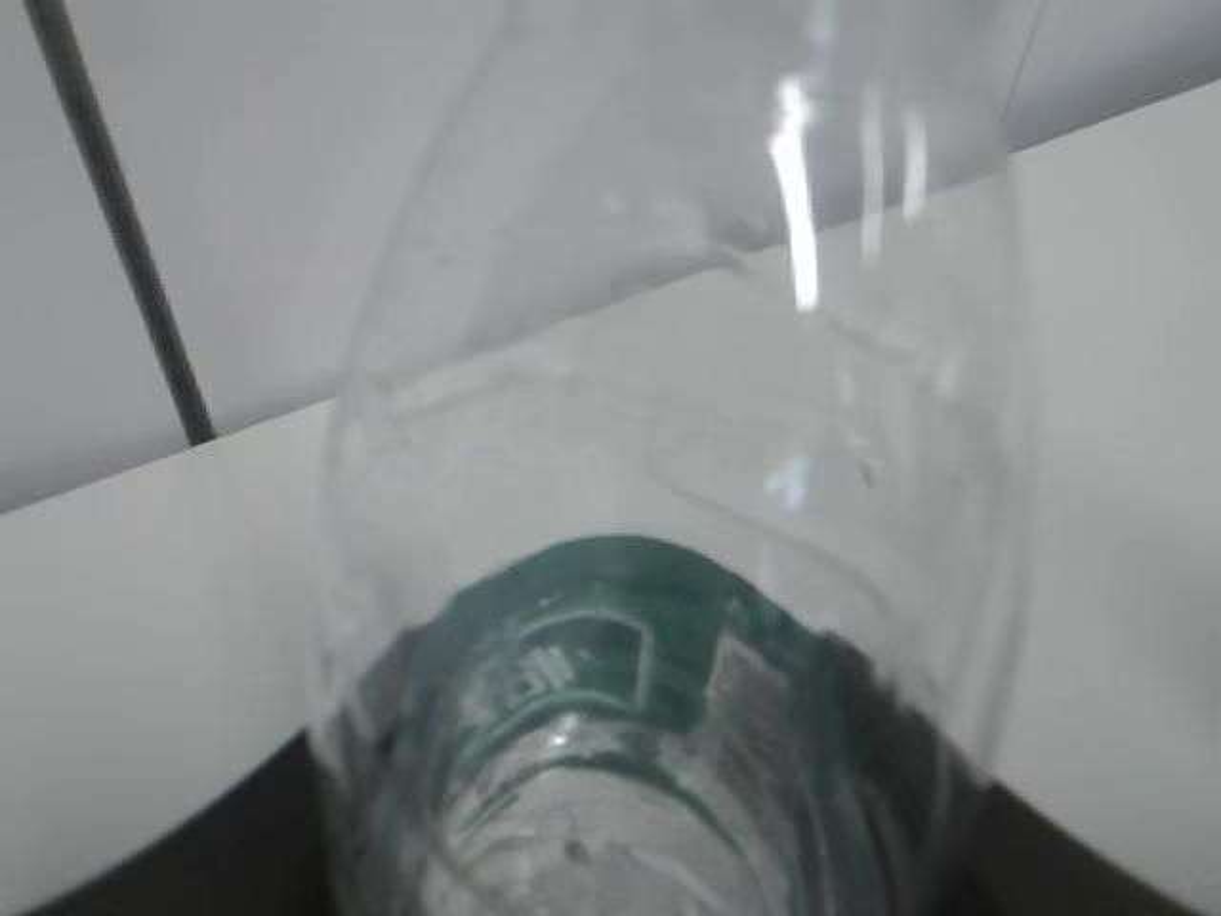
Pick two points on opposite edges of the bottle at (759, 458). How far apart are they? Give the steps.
Real span: about 22.9 cm
Opposite edges: (329, 458), (1027, 458)
Span in pixels = 1027 - 329 = 698 px
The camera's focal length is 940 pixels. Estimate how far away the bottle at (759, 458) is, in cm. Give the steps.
Distance = focal length * real span / span in pixels = 940 * 22.9 / 698 = 30.8 cm
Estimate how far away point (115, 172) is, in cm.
24.7
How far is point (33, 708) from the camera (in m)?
0.239
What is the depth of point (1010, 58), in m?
0.458
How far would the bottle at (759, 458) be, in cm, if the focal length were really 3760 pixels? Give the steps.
Distance = focal length * real span / span in pixels = 3760 * 22.9 / 698 = 123.4 cm
